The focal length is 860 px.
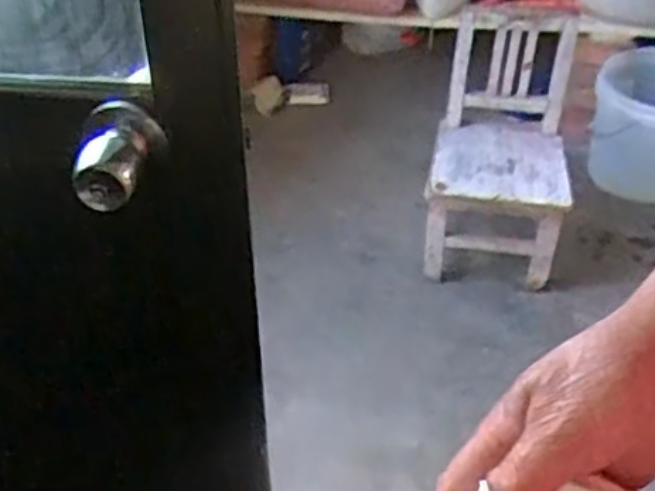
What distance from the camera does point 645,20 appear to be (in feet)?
7.143

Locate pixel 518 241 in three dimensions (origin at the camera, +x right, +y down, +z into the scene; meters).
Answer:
(0.395, -0.010, 1.813)

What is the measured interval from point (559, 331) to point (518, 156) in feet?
1.322

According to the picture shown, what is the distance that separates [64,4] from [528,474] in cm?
48.9

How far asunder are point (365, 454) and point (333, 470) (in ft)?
0.305

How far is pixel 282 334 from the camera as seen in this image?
69.39 inches

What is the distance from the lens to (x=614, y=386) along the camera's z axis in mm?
380

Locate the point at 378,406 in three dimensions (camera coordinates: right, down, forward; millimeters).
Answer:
(99, 318, 1716)

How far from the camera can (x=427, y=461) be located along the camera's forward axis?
163.3 centimetres

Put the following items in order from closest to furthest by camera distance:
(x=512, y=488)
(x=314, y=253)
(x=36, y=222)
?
(x=512, y=488), (x=36, y=222), (x=314, y=253)

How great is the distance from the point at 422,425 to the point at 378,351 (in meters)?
0.191

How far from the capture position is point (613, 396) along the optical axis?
38.0 cm

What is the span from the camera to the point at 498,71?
1.876 metres

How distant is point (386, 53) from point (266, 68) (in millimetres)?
587

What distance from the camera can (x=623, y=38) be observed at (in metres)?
2.159

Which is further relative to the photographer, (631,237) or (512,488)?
(631,237)

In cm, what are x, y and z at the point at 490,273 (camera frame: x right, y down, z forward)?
(34.8, 6.0, 187.2)

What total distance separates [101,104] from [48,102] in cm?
4.7

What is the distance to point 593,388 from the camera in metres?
0.380

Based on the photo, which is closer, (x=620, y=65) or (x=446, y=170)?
(x=446, y=170)

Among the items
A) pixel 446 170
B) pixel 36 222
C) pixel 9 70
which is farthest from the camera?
pixel 446 170

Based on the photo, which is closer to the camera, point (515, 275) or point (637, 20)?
point (515, 275)

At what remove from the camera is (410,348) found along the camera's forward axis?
182.6 centimetres
